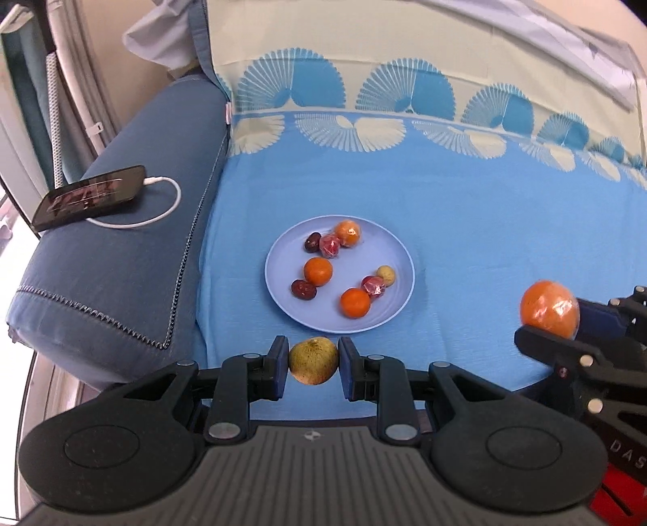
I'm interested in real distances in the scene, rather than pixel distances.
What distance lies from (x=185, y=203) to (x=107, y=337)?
240mm

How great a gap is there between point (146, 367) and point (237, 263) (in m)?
0.205

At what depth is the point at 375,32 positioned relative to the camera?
53.3 cm

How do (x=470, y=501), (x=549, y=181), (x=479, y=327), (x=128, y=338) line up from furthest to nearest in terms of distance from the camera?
1. (x=549, y=181)
2. (x=479, y=327)
3. (x=128, y=338)
4. (x=470, y=501)

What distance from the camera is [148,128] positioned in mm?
415

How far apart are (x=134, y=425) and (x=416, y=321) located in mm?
356

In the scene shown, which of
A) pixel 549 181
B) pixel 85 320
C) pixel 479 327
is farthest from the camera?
pixel 549 181

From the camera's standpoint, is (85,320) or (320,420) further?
(320,420)

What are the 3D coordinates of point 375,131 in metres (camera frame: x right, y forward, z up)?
(0.145, 0.661, 0.333)

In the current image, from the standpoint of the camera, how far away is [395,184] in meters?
0.544

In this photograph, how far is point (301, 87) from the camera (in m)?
0.625

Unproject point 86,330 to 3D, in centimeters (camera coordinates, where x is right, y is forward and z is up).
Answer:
(-20.8, 21.1, -5.5)

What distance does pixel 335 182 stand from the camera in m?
0.550

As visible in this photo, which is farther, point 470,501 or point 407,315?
point 407,315

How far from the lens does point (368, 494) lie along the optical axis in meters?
0.042

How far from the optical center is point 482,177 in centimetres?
55.9

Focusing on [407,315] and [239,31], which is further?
[239,31]

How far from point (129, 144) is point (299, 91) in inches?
16.79

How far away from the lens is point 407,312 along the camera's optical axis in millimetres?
372

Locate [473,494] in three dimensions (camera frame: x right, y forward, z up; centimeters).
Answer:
(2.8, 3.7, -4.0)

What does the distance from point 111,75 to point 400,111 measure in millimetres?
936

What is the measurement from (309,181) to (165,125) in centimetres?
29.0

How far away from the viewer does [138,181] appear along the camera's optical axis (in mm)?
298
